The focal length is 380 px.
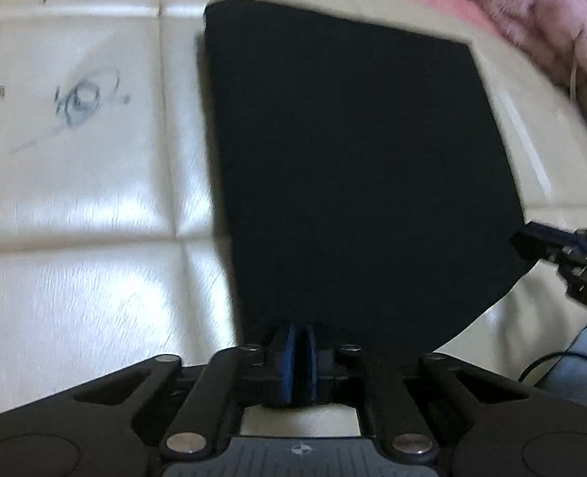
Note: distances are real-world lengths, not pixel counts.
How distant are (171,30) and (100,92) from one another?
3.08 inches

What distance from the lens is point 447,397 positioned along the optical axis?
0.240ft

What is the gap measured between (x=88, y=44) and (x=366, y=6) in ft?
0.955

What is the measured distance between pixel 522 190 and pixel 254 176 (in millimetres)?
298

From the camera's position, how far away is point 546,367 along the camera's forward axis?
27.1 cm

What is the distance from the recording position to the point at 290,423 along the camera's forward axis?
0.167m

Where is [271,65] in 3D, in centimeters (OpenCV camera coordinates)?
(-1.4, -10.6, 21.8)

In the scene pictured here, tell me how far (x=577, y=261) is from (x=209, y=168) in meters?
0.240

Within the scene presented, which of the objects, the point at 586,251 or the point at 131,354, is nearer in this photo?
the point at 131,354

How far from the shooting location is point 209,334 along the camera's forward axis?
0.572ft

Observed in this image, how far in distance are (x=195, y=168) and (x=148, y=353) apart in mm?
101

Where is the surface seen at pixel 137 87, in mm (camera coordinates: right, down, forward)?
(-95, -92, 208)

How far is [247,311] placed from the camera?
17.7 centimetres

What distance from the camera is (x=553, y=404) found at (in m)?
0.060

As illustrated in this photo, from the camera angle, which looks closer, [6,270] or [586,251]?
[6,270]

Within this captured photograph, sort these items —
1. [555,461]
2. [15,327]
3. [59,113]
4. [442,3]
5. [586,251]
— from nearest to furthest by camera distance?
[555,461] < [15,327] < [59,113] < [586,251] < [442,3]

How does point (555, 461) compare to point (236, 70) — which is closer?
point (555, 461)

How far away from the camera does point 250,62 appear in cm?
21.8

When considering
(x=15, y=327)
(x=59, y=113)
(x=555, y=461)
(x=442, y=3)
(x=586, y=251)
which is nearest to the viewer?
(x=555, y=461)

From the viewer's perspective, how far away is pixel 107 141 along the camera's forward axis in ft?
0.615

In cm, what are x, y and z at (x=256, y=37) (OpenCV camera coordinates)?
(-2.4, -12.9, 22.3)

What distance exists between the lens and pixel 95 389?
7.5 centimetres
